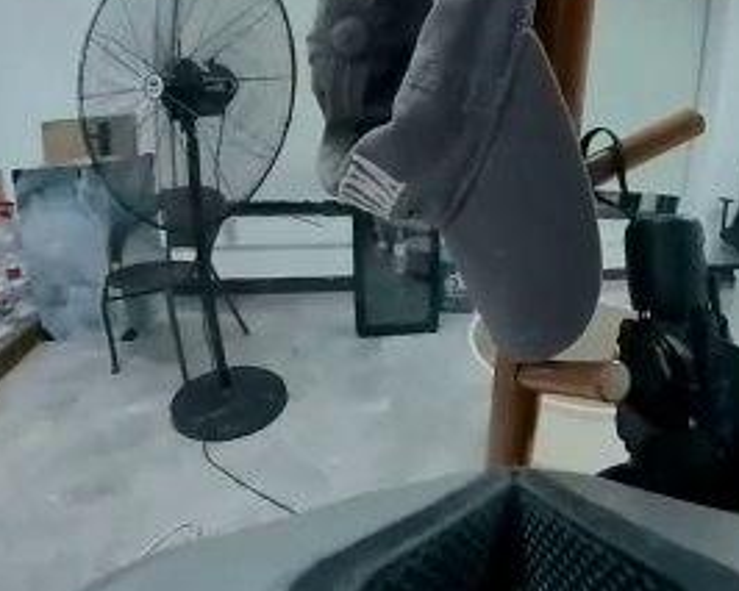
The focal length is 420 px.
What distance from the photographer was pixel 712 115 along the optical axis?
2.039 metres

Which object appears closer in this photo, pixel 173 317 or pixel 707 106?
pixel 173 317

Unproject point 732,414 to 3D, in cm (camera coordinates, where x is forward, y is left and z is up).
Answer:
(13.3, -15.2, -5.7)

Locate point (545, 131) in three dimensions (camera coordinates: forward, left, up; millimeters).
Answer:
(127, -58, 57)

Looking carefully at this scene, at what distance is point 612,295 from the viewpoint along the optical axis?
2.221 metres

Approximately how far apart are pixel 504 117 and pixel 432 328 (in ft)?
6.109

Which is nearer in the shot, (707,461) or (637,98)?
(707,461)

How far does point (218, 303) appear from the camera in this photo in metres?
2.333

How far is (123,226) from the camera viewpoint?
182.0 cm

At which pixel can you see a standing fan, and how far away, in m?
[190,115], 1.143 m

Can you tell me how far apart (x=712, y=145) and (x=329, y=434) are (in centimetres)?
294.8

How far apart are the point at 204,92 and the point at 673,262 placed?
1250mm

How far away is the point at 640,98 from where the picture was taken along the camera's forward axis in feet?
7.173

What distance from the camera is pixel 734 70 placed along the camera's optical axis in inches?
73.87

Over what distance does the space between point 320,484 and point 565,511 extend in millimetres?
1218

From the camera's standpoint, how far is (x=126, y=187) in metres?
1.354

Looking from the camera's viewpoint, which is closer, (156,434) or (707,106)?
(156,434)

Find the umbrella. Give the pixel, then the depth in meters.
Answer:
(690, 378), 0.142 meters

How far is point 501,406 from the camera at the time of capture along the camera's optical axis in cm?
23.9

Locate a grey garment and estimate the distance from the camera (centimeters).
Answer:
(470, 87), 12.6 centimeters
